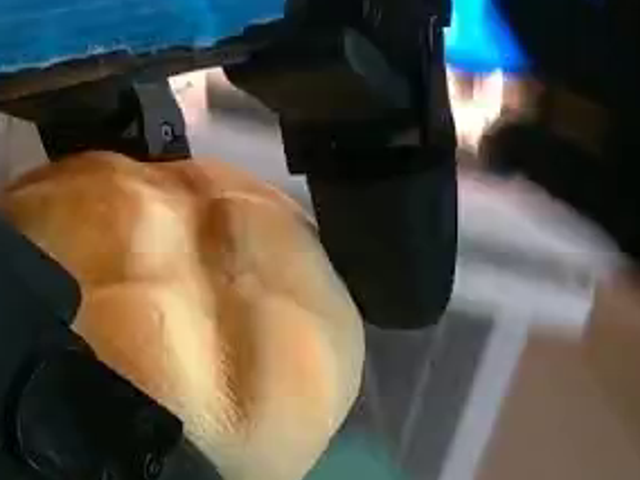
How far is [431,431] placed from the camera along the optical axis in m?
1.16

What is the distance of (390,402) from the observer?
1206mm

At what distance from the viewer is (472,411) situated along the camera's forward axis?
1.13 m

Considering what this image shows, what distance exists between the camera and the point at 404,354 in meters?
1.19

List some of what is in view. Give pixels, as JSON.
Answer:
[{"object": "pale round bun", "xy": [192, 318]}]

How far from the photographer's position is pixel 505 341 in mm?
1121
